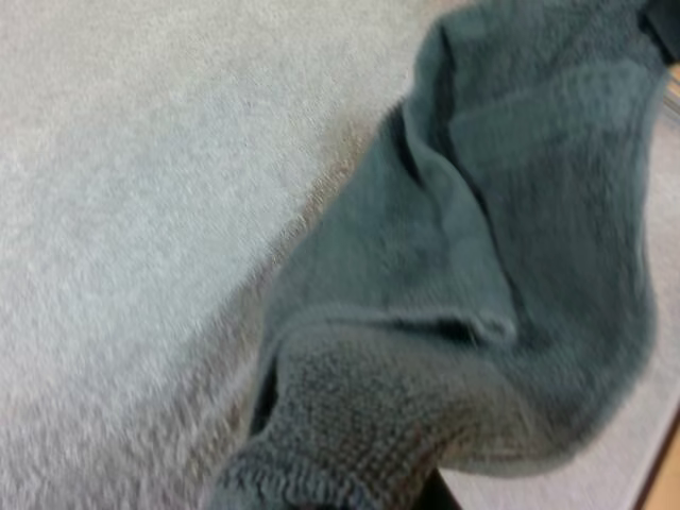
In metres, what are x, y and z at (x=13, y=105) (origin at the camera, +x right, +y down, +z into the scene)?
(-0.172, -0.081, 0.330)

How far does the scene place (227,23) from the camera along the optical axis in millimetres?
380

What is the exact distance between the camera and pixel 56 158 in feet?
1.07

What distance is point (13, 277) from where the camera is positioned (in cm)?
30.4

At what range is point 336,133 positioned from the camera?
375mm

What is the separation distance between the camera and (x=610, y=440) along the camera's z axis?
36.3cm

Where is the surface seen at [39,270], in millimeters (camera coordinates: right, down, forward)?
(-148, 2, 308)

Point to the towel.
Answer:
(478, 266)

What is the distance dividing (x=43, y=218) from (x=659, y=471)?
0.35 meters

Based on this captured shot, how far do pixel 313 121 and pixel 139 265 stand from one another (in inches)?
5.05

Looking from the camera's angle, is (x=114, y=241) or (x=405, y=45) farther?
(x=405, y=45)

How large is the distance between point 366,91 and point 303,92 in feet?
0.13

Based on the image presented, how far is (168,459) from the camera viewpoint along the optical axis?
29.9cm

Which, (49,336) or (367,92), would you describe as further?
(367,92)

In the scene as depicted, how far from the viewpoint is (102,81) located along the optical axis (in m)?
0.35

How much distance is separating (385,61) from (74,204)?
200 mm

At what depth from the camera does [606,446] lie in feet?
1.19

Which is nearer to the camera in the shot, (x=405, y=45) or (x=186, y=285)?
(x=186, y=285)
